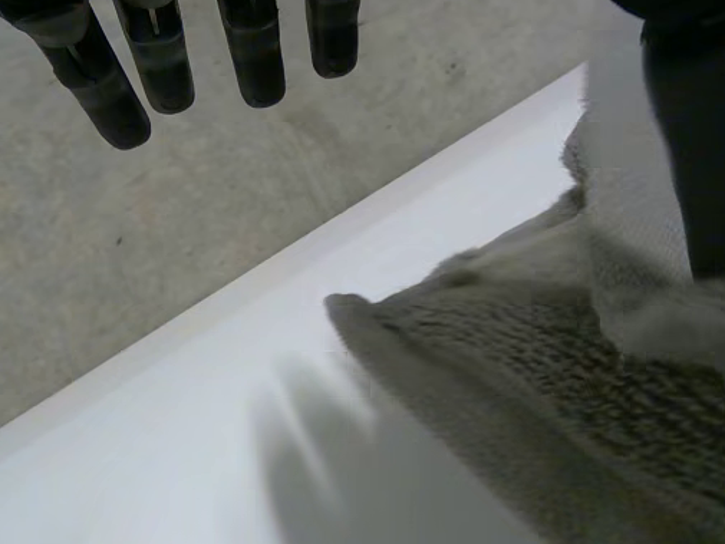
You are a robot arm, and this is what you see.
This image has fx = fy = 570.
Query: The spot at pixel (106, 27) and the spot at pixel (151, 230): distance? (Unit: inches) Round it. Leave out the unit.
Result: 8
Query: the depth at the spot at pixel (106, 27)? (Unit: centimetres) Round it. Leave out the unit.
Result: 55
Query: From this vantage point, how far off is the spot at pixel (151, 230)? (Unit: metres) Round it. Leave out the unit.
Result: 0.59
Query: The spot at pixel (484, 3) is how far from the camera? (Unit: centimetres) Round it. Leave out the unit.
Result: 66
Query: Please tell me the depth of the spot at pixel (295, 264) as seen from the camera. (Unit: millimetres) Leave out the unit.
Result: 519
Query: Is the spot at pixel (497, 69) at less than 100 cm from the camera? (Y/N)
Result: Y.
